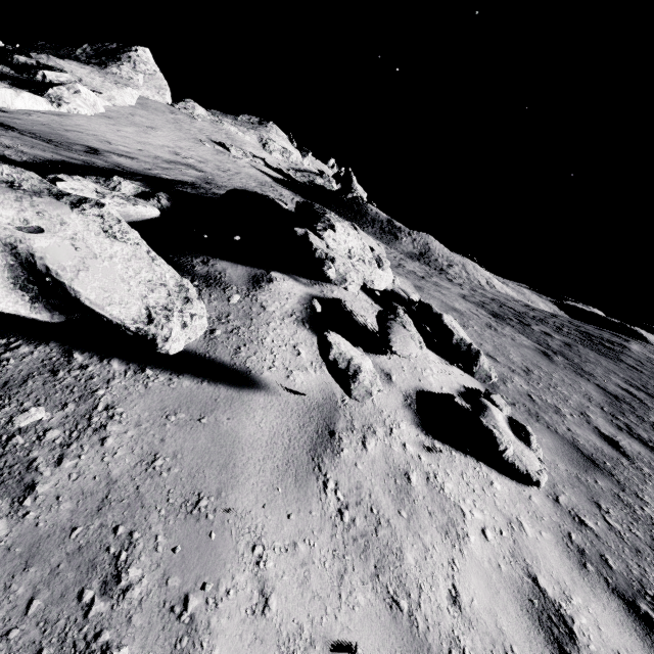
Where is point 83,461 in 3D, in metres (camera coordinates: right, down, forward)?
(-1.35, 0.74, 1.81)

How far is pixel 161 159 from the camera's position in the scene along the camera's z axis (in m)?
21.3

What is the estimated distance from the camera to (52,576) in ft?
4.58

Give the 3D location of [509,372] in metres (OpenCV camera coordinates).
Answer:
(3.56, 0.89, 6.38)

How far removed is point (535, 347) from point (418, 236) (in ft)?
86.2

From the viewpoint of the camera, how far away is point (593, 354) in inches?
431

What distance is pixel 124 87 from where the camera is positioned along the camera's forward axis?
3144cm

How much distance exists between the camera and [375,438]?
2846 millimetres

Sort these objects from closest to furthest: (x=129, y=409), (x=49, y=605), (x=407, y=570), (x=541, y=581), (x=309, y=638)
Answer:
(x=49, y=605)
(x=309, y=638)
(x=407, y=570)
(x=129, y=409)
(x=541, y=581)

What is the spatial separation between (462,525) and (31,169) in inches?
365

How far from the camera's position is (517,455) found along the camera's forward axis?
11.2ft

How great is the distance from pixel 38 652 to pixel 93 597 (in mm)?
199

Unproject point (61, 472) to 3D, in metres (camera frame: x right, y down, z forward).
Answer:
(-1.41, 0.77, 1.73)

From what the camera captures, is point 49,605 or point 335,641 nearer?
point 49,605

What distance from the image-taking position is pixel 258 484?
79.3 inches

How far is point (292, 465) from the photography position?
7.35ft

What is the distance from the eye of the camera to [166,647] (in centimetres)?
132

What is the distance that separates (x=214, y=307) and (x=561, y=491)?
423 centimetres

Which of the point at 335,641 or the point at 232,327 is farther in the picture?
the point at 232,327

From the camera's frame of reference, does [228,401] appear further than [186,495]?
Yes

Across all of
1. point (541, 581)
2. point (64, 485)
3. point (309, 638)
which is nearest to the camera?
point (309, 638)

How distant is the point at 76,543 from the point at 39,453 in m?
0.58

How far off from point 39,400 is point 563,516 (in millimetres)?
4463
